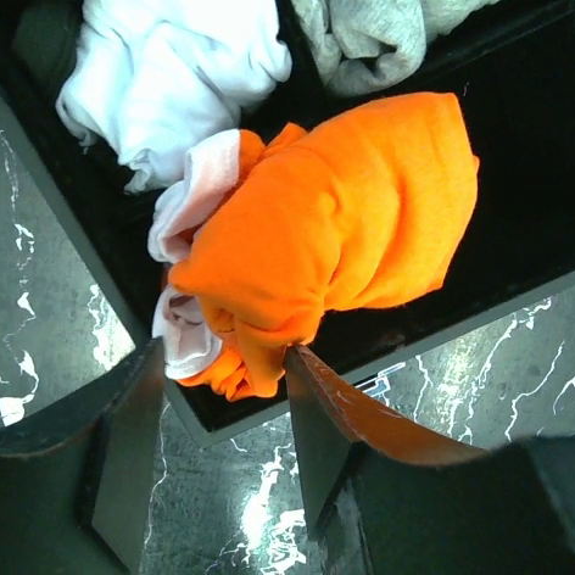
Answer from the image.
Would a gripper starting at the left edge of the image have less or more risk of hitting the white garment seen at (173, 62) than one at the right edge?
Answer:
more
If you faced the camera, which of your ears, left or right, would be nearer to the white garment seen at (173, 62)?
Answer:
right
